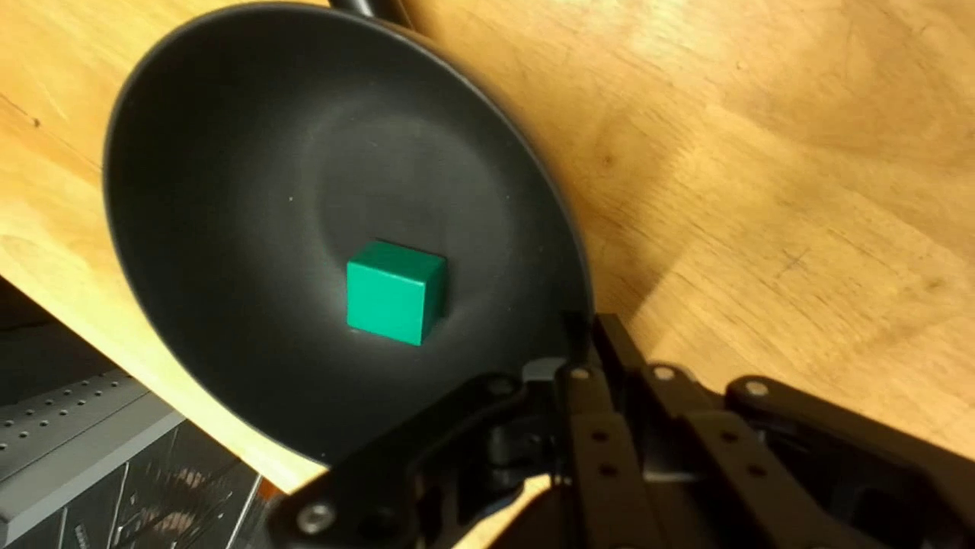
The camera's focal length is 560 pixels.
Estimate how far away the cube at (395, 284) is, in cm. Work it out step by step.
Actual span ≈ 4.1 cm
Edge pixels: (382, 336), (406, 247)
Apparent span = √((406 - 382)² + (336 - 247)²) = 92 px
Depth = focal length × actual span / apparent span = 560 × 4.1 / 92 = 25.0 cm
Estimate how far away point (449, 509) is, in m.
0.105
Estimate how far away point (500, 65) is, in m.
0.262
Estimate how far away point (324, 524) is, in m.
0.083
